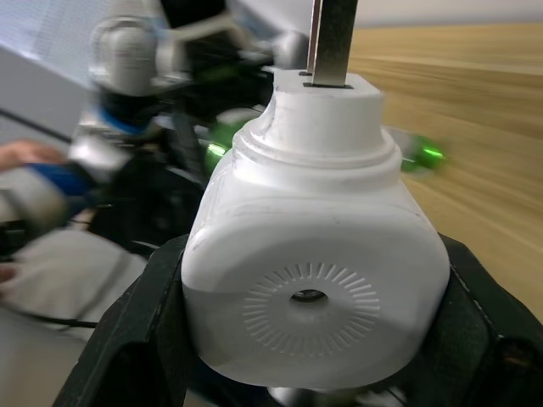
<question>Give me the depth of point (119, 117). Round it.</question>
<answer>approximately 30 cm</answer>
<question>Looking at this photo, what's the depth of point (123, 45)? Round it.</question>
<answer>approximately 25 cm</answer>
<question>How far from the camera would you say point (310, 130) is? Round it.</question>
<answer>approximately 6 cm</answer>
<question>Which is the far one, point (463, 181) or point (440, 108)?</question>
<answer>point (440, 108)</answer>
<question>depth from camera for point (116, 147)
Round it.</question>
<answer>approximately 33 cm</answer>
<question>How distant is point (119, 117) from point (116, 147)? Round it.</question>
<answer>approximately 4 cm</answer>
